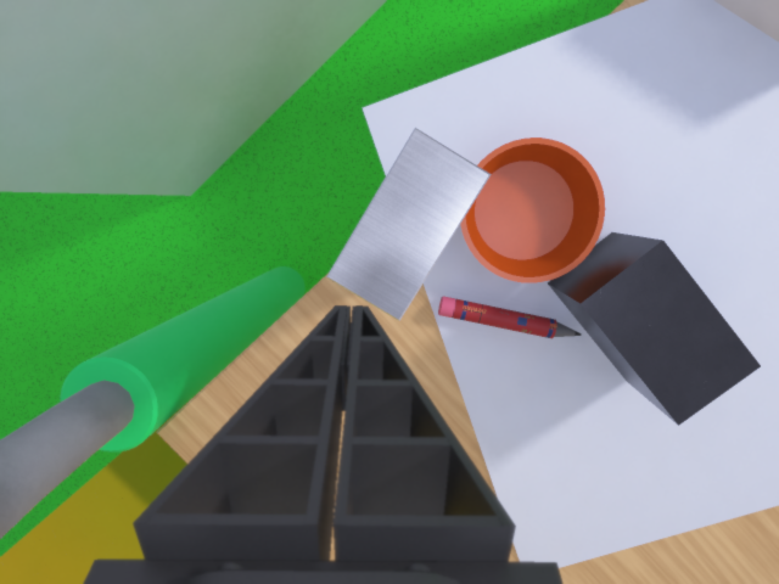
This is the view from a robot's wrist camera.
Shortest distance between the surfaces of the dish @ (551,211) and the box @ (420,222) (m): 0.004m
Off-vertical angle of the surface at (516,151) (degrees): 19°
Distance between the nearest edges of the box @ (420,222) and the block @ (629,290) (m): 0.112m
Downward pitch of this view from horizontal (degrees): 80°
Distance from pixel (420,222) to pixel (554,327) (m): 0.256m
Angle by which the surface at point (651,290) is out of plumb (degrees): 90°
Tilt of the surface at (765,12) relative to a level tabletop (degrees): 90°
